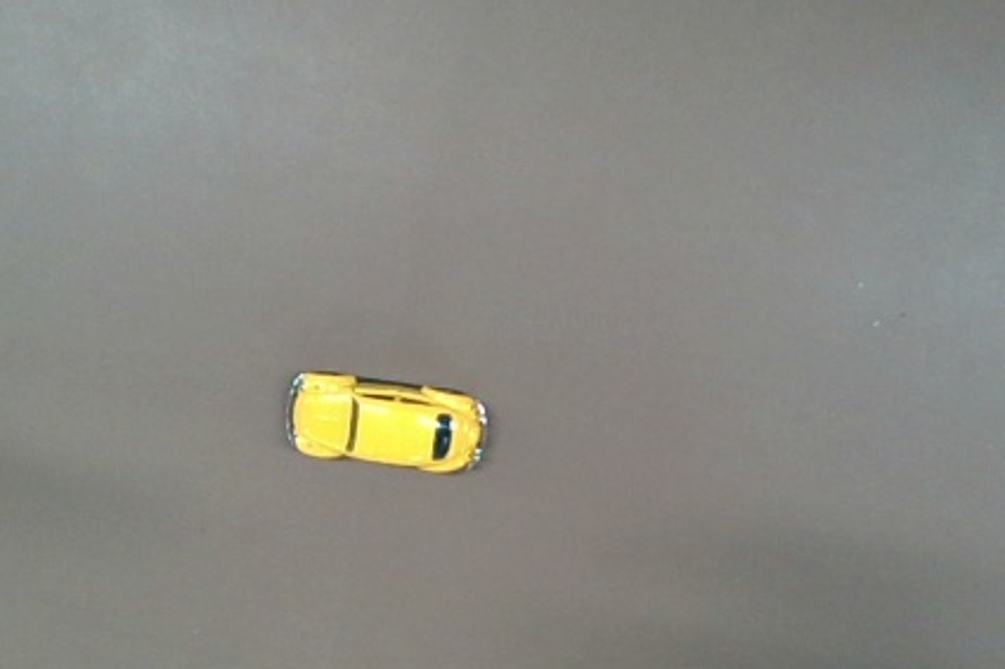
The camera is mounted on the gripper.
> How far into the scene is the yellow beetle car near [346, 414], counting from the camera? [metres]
0.505 metres
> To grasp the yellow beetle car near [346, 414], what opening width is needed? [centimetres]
4.3 centimetres
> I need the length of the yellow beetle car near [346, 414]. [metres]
0.112 metres
